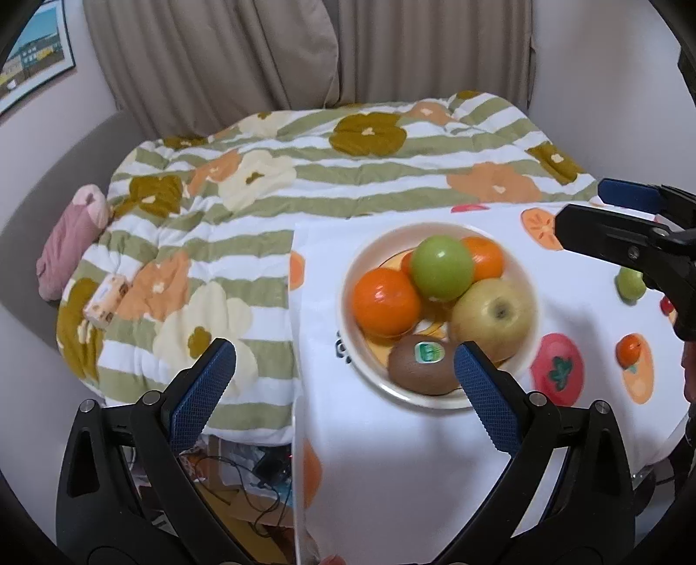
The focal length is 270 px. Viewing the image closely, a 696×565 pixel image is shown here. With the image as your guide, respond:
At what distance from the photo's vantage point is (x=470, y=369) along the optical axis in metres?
0.09

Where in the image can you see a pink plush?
(74, 244)

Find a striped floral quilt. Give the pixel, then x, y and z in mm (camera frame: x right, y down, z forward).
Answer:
[304,174], at (-116, -258, 718)

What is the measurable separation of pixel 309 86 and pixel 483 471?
1.23 m

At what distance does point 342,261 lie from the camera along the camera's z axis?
0.31 metres

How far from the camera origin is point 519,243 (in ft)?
0.95

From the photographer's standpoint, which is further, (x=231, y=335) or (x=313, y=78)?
(x=313, y=78)

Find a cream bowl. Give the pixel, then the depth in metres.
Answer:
[352, 322], 0.233 metres

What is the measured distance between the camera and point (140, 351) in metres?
0.44

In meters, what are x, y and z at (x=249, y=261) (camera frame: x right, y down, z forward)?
(-0.222, -0.011, 0.589)

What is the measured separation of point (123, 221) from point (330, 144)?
0.73 metres

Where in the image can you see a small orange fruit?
[630,350]

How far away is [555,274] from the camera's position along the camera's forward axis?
0.837 feet

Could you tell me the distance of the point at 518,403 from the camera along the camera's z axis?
0.06m

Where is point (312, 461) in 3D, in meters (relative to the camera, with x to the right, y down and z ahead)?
(-0.027, 0.159, 0.175)

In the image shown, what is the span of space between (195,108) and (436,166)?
1176 mm

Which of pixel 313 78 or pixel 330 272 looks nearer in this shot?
pixel 330 272

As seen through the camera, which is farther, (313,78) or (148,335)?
(313,78)

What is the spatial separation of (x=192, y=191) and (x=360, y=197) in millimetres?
563

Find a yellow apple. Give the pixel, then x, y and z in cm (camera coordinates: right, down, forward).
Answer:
(493, 315), at (11.0, 3.7, 17.6)

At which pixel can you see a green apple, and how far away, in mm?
[441, 267], 195 mm

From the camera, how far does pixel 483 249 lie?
230 millimetres

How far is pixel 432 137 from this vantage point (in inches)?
28.68
